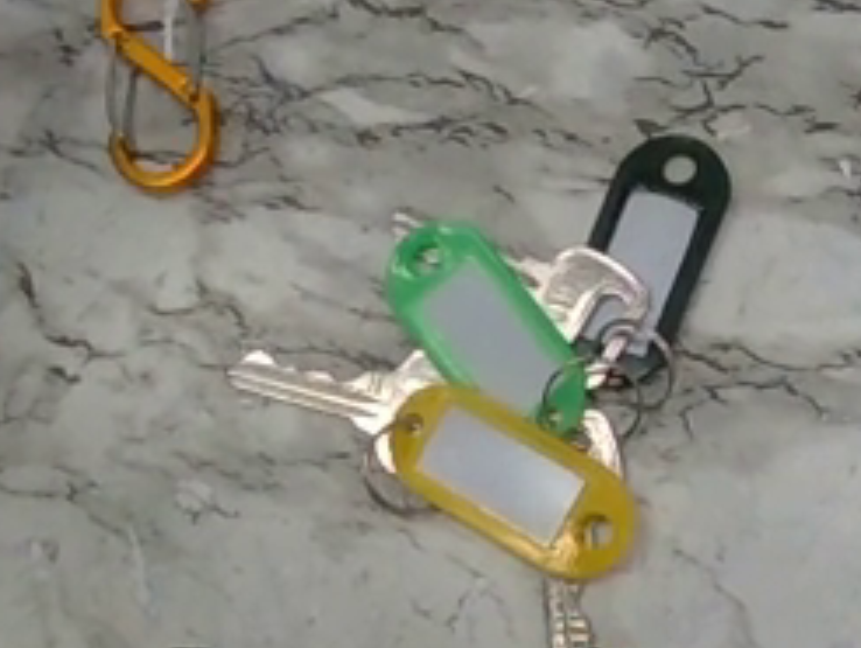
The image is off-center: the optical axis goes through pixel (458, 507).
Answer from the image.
- Express the location of the orange clip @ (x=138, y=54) relative to the camera as a 3D vector in inches, with the axes being x forward, y right, z up.
= (10.9, -2.5, 3.6)
